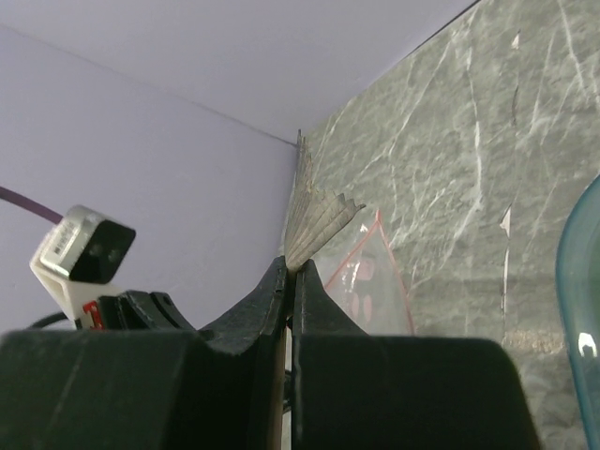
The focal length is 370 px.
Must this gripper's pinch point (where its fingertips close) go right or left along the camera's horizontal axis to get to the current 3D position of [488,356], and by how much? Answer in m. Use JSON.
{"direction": "right", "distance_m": 0.022}

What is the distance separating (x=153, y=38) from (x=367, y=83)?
37.7 centimetres

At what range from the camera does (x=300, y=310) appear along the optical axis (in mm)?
92

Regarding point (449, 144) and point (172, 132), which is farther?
point (172, 132)

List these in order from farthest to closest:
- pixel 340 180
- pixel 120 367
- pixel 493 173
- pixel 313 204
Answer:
pixel 340 180
pixel 493 173
pixel 313 204
pixel 120 367

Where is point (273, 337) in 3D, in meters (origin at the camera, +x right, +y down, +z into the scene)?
(-0.007, 0.024, 0.077)

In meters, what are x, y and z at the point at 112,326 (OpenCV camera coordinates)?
(-0.108, 0.058, 0.204)

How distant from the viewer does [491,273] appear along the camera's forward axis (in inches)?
12.80

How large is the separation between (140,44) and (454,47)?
20.49 inches

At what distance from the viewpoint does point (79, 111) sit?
67.2cm

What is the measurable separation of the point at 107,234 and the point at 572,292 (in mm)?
270

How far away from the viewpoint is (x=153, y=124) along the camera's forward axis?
28.79 inches

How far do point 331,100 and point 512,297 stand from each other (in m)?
0.514

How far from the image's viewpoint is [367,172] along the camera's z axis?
0.557 metres

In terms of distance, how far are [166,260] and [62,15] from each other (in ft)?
1.469

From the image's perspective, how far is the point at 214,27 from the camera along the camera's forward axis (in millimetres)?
579

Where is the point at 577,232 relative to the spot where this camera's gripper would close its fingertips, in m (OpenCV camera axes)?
(0.153, -0.013, 0.049)

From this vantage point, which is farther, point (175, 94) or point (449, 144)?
point (175, 94)

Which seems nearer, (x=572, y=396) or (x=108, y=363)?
(x=108, y=363)

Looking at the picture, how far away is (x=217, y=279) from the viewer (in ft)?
2.422

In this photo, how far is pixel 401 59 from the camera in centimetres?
56.7

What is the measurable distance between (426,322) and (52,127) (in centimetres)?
69.1

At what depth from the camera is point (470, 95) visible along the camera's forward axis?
0.413 meters

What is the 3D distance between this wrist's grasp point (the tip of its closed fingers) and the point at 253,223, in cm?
65.6

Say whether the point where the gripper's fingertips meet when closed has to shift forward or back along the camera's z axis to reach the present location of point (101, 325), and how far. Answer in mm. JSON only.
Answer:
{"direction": "forward", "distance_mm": 52}

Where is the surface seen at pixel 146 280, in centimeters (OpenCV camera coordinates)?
(-29.7, 10.7, 67.7)

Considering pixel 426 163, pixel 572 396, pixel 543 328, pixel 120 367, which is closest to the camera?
pixel 120 367
